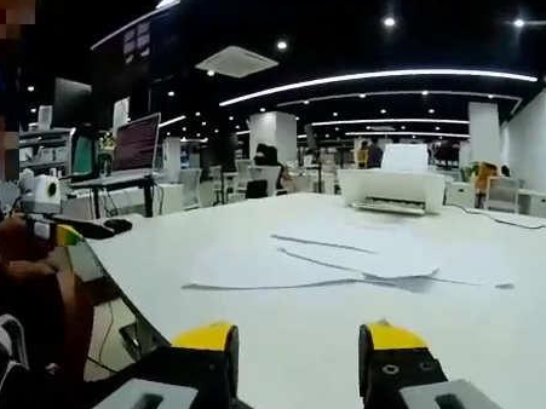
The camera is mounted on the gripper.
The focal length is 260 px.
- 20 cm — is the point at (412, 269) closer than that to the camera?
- No
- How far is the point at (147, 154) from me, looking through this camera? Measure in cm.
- Roughly 93.0 cm
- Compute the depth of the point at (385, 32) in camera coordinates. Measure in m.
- Roughly 2.750 m
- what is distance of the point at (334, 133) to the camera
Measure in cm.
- Roughly 581.7 cm
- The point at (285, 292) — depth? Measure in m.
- Roughly 0.315 m
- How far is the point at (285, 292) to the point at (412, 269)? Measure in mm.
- Roughly 209 mm
